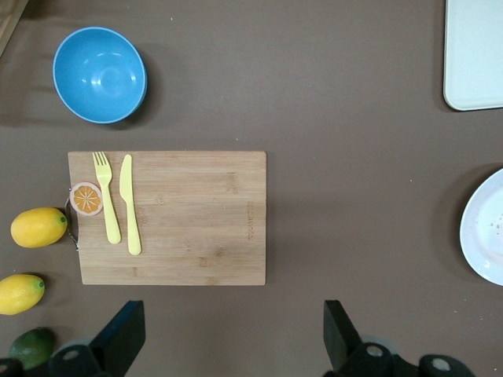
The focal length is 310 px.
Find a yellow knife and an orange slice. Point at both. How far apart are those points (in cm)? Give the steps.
Yellow knife: at (126, 170), depth ≈ 50.8 cm
Orange slice: at (86, 199), depth ≈ 51.5 cm
Difference across the image ≈ 8.7 cm
Depth difference = 51.5 - 50.8 = 0.7 cm
Straight-line distance = sqrt(difference across the image^2 + depth difference^2) = sqrt(8.7^2 + 0.7^2) = 8.7 cm
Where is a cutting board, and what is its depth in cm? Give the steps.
Position in the image: (200, 200)
Edges: (77, 217), (265, 217)
Apparent span = 265 - 77 = 188 px
Real span ≈ 32.5 cm
Distance from the camera = focal length * real span / apparent span = 310 * 32.5 / 188 = 53.6 cm
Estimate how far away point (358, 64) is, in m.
0.494
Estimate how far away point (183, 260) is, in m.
0.540
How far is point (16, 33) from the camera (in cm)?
48.6
